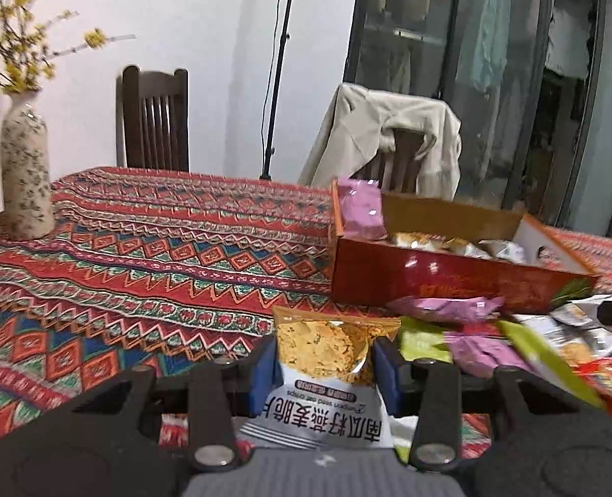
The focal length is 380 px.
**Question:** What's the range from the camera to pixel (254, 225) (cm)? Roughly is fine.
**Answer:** 53 cm

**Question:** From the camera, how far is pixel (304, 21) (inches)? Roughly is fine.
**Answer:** 67 in

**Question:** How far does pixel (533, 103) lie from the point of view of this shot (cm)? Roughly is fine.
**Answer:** 189 cm

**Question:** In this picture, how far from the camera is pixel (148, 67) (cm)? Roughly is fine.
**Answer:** 91 cm

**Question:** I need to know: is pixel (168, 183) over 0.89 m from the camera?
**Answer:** No

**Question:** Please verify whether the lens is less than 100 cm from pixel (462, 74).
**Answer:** No

